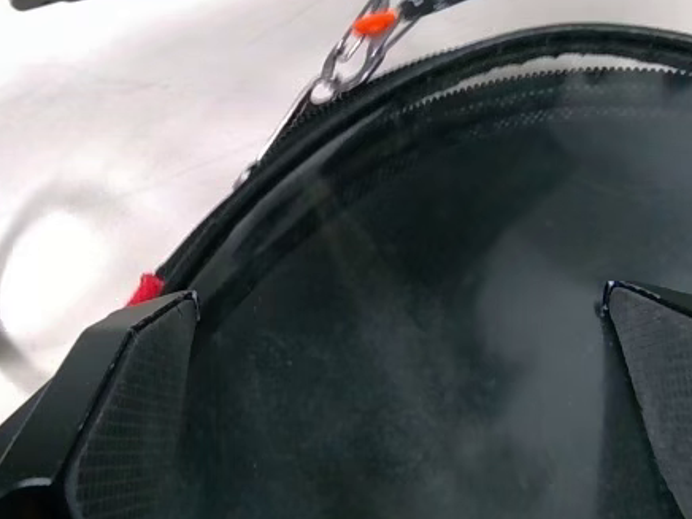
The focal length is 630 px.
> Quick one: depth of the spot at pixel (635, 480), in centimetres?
9.1 cm
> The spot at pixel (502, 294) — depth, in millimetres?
109 mm
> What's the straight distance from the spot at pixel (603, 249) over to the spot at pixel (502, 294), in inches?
0.8 in
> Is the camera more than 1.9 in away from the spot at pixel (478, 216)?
Yes
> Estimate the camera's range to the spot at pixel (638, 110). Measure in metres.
0.124 m
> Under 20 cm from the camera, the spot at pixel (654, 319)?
Yes
